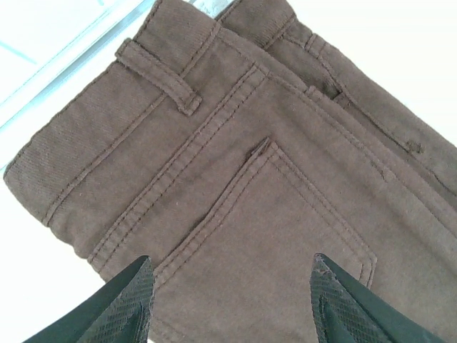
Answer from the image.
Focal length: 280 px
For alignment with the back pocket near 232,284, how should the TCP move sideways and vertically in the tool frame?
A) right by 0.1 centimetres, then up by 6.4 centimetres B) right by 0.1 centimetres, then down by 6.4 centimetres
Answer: B
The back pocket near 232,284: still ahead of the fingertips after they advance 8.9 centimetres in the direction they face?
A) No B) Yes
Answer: A
